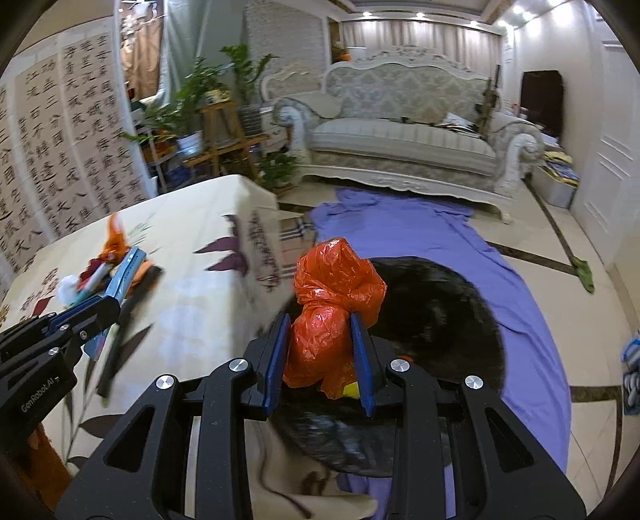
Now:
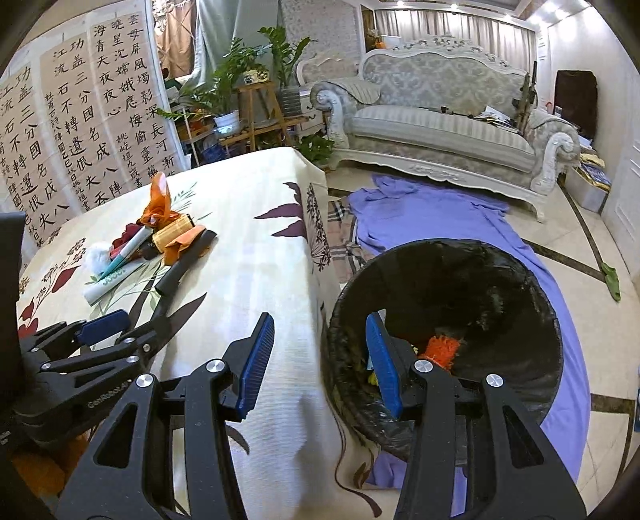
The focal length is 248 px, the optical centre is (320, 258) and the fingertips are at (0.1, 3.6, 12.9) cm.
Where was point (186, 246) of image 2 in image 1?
[136, 282]
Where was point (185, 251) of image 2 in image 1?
[135, 286]
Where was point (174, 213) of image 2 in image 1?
[129, 249]
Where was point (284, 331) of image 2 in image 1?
[209, 356]
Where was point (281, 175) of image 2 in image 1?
[222, 207]
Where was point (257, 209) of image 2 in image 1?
[198, 243]
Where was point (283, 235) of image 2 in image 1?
[215, 269]
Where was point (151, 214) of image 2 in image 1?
[109, 251]
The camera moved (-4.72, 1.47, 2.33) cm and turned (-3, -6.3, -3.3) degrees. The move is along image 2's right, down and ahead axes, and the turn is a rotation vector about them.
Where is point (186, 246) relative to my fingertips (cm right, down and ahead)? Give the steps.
Same point in image 1: (136, 282)
Lens distortion: too large to triangulate
Depth by eye: about 20.2 cm
Right of the camera: about -12.2 cm
Down from the camera: about -1.0 cm
From the fingertips = (right, down, depth) - fingertips = (-12.2, -1.0, 20.2) - (0.1, 3.6, 12.9) = (-12.3, -4.6, 7.3) cm
If I closed now, would that point be between the fingertips? no
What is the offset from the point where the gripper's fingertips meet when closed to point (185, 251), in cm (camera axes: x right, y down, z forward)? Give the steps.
Same point in image 1: (135, 286)
Lens distortion: too large to triangulate
Depth by eye: about 20.5 cm
Right of the camera: about -12.6 cm
Down from the camera: about -0.6 cm
From the fingertips = (right, down, depth) - fingertips = (-12.6, -0.6, 20.5) - (0.1, 3.6, 12.9) = (-12.7, -4.2, 7.6) cm
If I closed now, would that point be between the fingertips? no
